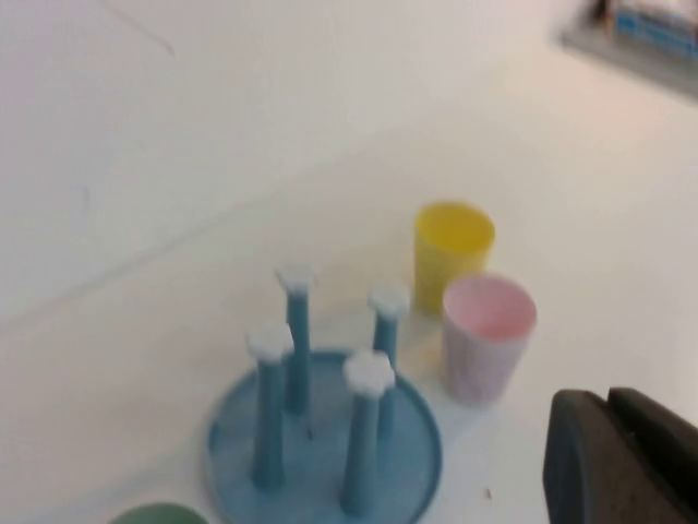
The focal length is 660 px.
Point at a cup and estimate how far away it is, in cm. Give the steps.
Location: (488, 310)
Endpoints: (489, 275), (489, 403)
Apparent span = 403 - 275 = 128 px
Real span ≈ 11.0 cm
Distance from the camera = focal length * real span / apparent span = 660 * 11.0 / 128 = 56.7 cm
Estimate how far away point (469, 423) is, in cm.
56.1
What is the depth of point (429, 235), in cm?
66.0
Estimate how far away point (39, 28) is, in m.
0.525
